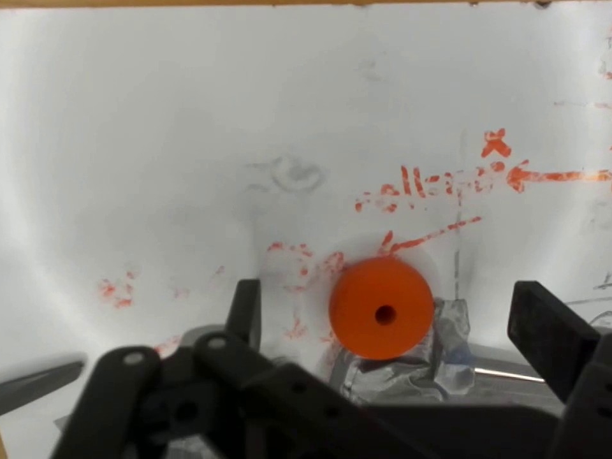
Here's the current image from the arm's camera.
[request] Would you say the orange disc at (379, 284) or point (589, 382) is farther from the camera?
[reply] orange disc at (379, 284)
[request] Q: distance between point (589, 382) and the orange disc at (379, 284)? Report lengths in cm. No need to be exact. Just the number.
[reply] 8
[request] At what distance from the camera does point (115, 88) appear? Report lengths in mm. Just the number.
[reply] 146
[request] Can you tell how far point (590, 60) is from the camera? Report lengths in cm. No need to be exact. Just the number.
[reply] 15
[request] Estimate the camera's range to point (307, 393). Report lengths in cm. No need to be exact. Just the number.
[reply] 9
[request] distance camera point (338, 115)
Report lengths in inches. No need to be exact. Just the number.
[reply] 6
